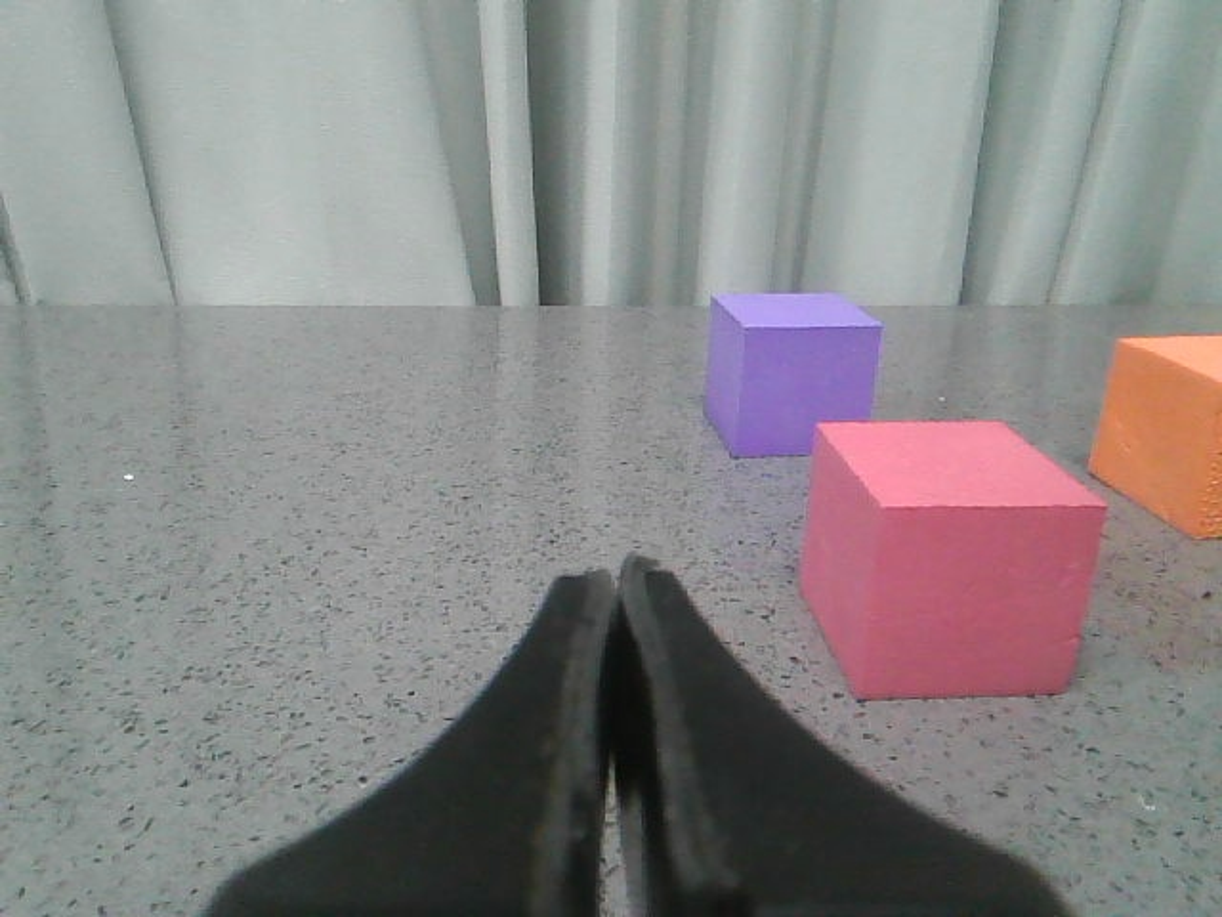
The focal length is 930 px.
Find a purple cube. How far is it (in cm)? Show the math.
Location: (791, 369)
Endpoints: (707, 375), (875, 375)
Apparent size = 875 - 707 = 168 px
Actual size ≈ 7.9 cm
Distance from the camera = focal length · actual size / apparent size = 930 · 7.9 / 168 = 43.7 cm
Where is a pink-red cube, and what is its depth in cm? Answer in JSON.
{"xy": [949, 554], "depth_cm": 24.3}
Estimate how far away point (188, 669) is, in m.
0.263
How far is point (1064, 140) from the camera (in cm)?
65.4
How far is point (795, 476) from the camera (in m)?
0.394
